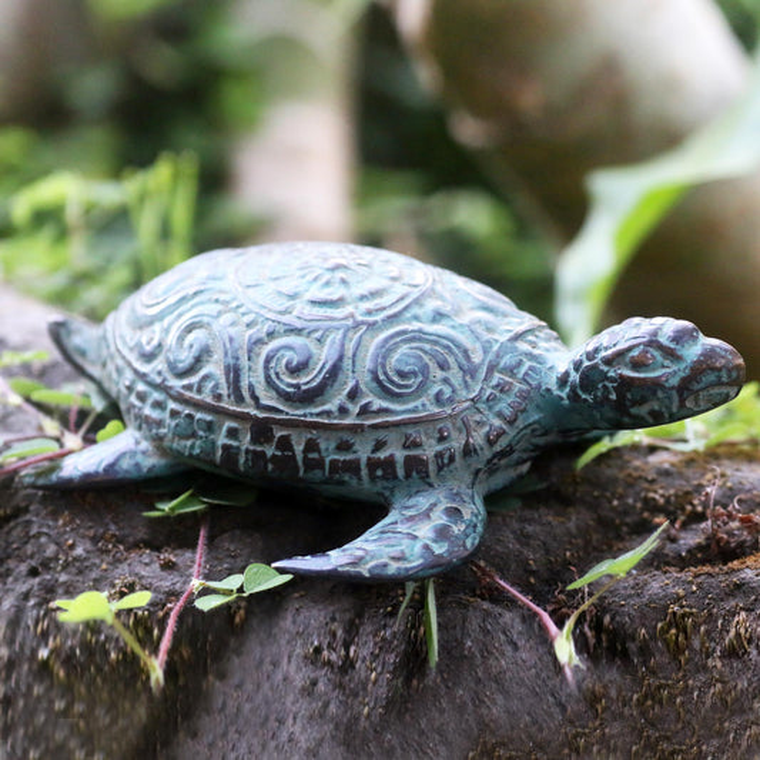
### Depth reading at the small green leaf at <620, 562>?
14 inches.

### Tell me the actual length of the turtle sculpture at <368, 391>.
7 inches.

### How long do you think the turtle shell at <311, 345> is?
5 inches.

